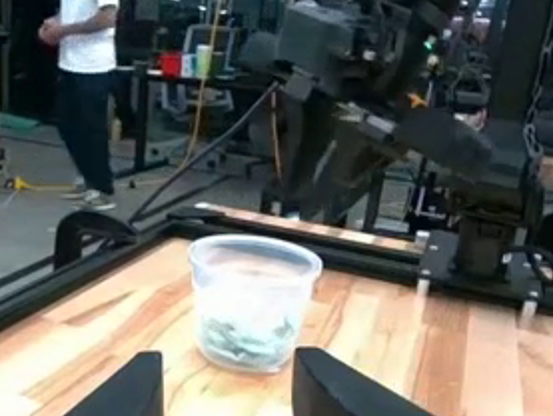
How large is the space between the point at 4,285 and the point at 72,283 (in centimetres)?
216.1

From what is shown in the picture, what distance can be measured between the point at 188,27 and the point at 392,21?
408.3cm

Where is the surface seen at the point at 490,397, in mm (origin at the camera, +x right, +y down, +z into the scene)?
(165, 149, 524)

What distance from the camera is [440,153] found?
42.5 centimetres

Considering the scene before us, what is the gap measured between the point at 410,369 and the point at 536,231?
24.6 cm

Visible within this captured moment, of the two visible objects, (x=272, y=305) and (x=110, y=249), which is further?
(x=110, y=249)

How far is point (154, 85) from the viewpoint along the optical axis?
4.398 metres

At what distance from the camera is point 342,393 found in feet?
0.288

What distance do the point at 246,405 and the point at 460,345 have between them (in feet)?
0.791

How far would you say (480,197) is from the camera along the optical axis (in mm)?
709

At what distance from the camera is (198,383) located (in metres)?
0.477

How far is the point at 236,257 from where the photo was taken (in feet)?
1.787

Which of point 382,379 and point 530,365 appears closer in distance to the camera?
point 382,379

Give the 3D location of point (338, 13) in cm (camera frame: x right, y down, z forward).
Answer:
(3.5, -11.8, 41.7)

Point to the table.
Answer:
[132,345]

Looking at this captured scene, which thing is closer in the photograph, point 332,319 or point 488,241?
point 332,319

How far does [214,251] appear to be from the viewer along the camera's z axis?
1.749ft

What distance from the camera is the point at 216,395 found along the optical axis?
0.464 m
